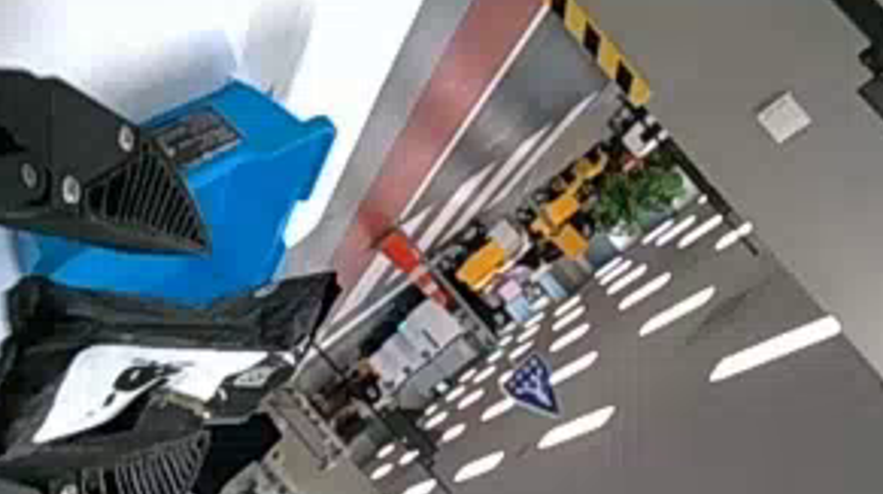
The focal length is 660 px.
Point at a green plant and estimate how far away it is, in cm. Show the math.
Location: (635, 195)
Opposite edges: (633, 173), (645, 226)
Size in the image = √((645 − 633)² + (226 − 173)²) = 54 px
True size ≈ 85.9 cm
Depth = focal length × true size ÷ size in the image = 660 × 85.9 ÷ 54 = 1049.9 cm
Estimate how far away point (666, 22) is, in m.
2.220
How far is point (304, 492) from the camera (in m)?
6.667
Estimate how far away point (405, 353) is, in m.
8.041
